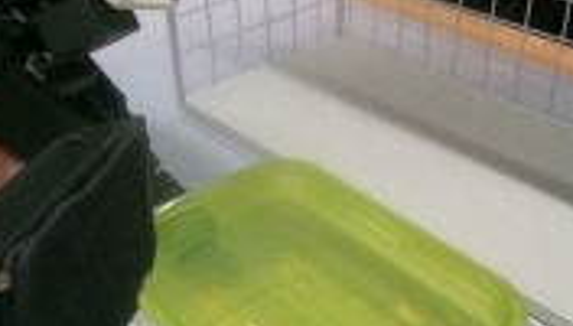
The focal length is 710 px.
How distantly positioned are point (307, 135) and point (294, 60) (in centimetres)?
10.7

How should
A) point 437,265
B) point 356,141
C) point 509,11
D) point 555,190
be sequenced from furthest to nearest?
point 509,11 > point 356,141 > point 555,190 > point 437,265

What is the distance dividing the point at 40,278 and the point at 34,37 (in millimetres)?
267

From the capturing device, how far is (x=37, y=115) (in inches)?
12.00

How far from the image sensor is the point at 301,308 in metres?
0.314

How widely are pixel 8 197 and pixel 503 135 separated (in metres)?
0.387

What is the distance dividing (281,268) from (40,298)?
0.861ft

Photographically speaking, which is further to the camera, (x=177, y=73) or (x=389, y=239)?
(x=177, y=73)

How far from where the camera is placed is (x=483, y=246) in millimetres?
341

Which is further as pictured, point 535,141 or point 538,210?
point 535,141

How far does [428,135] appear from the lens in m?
0.430

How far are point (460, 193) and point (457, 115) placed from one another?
0.088 meters

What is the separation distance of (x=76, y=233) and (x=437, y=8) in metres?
0.579

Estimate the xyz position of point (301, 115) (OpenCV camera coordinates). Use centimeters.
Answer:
(1.1, -3.1, 45.5)

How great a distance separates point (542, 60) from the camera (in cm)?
52.6

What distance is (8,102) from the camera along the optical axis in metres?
0.302

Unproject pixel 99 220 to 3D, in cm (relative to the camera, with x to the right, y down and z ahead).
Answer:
(-2.0, 0.6, 8.1)

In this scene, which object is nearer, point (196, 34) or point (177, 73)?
point (177, 73)

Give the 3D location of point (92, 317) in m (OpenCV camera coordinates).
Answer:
(-0.021, 0.017, 0.080)

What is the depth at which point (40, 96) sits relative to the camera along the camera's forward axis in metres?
0.303

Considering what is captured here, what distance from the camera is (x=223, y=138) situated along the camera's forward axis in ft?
1.500

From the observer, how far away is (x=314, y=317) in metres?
0.309

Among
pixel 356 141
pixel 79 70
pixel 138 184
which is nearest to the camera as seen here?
pixel 138 184
